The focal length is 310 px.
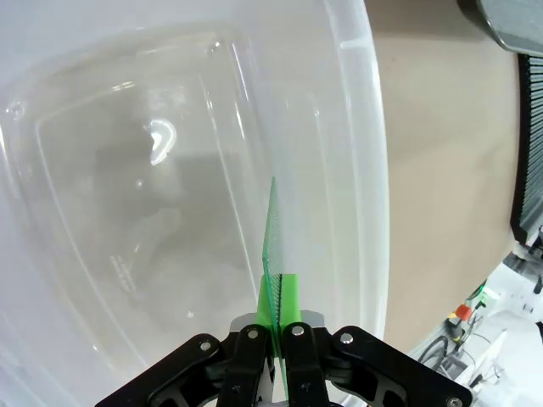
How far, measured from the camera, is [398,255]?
0.33 meters

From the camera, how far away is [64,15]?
0.420ft

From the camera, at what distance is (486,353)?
0.94m

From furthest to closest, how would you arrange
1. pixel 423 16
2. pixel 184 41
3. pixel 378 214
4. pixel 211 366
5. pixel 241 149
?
1. pixel 423 16
2. pixel 241 149
3. pixel 184 41
4. pixel 378 214
5. pixel 211 366

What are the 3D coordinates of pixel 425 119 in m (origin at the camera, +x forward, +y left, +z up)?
(0.286, -0.162, 0.093)

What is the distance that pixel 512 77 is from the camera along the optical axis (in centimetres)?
36.4

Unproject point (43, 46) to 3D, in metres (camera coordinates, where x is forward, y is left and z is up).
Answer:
(0.127, 0.135, 0.096)

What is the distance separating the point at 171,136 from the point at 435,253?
0.35m

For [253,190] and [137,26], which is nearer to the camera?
[137,26]

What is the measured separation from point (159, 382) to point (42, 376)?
208mm

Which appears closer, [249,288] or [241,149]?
[241,149]

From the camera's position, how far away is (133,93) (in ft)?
0.55

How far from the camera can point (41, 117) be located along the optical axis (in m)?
0.14

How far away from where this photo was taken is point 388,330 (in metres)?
0.37

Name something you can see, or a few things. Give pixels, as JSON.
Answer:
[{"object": "clear box", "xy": [126, 169]}]

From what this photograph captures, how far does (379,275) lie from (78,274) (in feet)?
0.65

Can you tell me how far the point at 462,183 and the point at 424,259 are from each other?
0.11 m

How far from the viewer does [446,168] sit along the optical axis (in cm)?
32.7
